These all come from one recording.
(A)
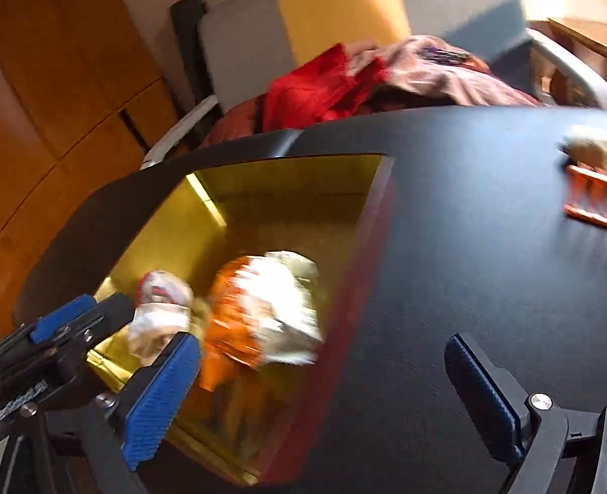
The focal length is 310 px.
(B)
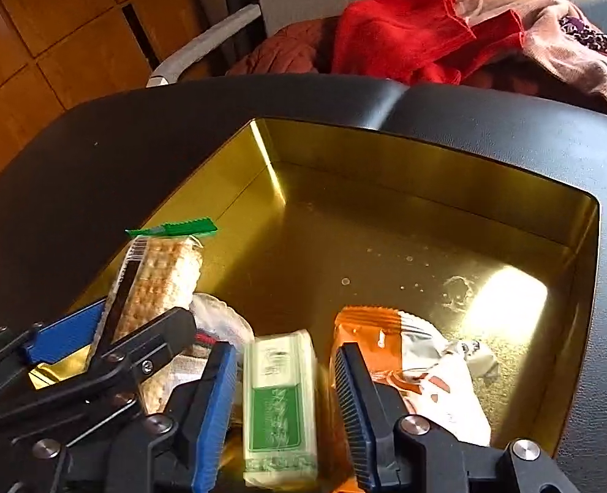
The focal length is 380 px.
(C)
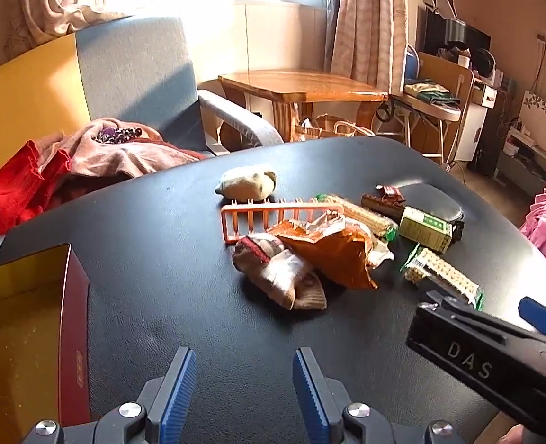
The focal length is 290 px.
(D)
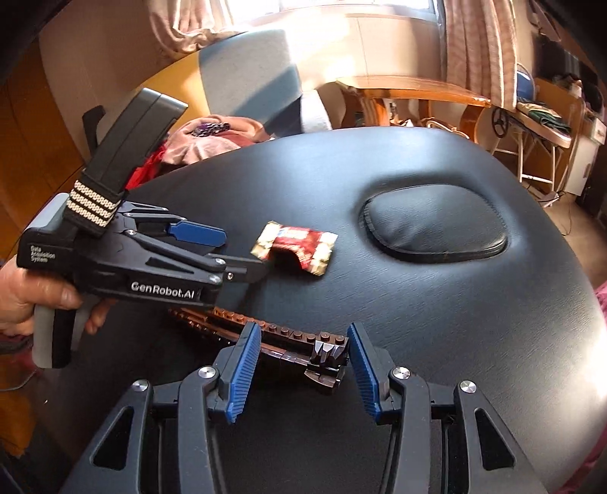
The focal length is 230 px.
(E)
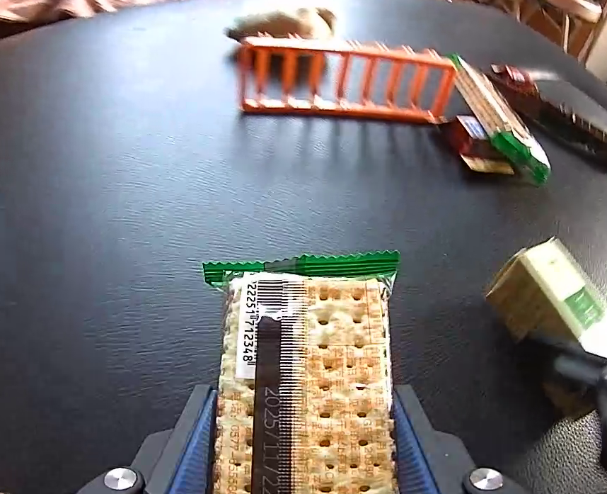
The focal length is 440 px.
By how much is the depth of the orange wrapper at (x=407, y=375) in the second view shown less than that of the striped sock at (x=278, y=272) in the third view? 12.7cm
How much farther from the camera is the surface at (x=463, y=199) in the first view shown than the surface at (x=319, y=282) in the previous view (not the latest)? 9.3cm
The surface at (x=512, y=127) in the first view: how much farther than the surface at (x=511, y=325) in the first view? around 13.8cm
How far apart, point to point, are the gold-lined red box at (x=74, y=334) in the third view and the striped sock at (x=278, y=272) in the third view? around 19.5cm
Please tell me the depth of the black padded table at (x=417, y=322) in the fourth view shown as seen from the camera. around 14.0cm
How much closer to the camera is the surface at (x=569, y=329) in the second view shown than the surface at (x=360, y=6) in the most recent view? 27.3cm
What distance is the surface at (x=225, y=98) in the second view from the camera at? around 50.3cm
